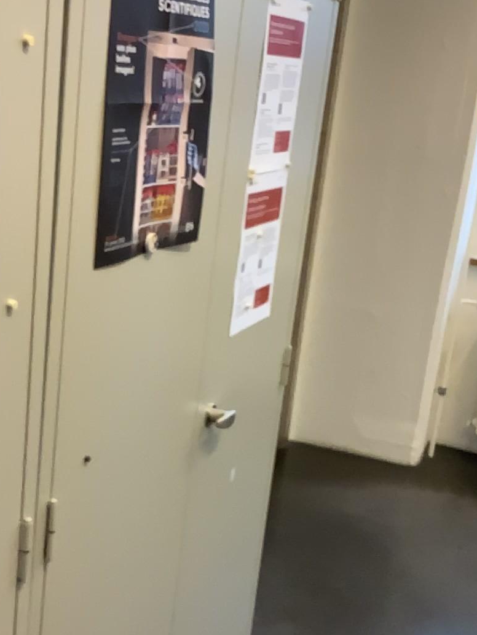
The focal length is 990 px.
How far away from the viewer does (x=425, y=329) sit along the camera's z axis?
4089mm

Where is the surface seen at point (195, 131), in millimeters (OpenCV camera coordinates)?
(-66, -284, 1523)

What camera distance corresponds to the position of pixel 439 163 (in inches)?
155

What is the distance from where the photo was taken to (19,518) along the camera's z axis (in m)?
1.24

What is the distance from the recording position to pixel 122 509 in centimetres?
155

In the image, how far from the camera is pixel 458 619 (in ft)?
9.95

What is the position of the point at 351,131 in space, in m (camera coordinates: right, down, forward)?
(0.45, -0.74, 3.98)

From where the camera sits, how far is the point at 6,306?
3.66 ft

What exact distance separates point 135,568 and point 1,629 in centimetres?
42

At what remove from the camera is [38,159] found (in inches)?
44.3

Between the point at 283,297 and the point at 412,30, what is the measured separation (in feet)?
7.20

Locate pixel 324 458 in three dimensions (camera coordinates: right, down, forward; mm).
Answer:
(369, 606, 4226)

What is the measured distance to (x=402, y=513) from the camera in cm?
377

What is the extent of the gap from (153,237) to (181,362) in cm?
30

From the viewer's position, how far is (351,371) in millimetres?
4235
